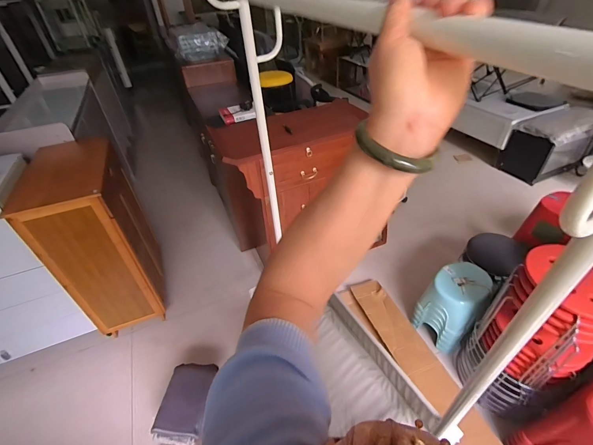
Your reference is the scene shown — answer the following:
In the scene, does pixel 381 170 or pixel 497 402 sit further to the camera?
pixel 497 402

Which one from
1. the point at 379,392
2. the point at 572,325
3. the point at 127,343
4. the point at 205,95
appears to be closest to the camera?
the point at 572,325

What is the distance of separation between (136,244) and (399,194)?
1556 mm

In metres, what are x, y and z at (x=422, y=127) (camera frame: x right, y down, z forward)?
(0.094, -0.071, 0.226)

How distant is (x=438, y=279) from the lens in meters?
1.460

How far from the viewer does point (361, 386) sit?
1136 mm

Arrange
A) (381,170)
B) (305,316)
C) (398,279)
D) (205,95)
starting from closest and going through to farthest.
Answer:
(381,170), (305,316), (398,279), (205,95)

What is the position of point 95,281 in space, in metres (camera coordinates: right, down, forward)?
(-0.938, 0.278, 1.416)

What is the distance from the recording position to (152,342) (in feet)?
5.287

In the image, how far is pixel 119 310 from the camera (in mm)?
1551

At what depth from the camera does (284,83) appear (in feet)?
7.586

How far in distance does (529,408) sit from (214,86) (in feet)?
8.214

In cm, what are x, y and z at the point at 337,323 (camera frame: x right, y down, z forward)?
(18.5, 45.2, 136.3)

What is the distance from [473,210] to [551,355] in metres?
1.295

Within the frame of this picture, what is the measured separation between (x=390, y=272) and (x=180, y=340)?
1.266 metres

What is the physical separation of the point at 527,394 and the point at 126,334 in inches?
72.13

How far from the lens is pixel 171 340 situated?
64.38 inches

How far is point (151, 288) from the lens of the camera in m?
1.532

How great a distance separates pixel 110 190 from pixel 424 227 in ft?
6.583

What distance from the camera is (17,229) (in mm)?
1128

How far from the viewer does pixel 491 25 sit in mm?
191

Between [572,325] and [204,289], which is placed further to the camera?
[204,289]

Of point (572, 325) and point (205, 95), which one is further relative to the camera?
point (205, 95)
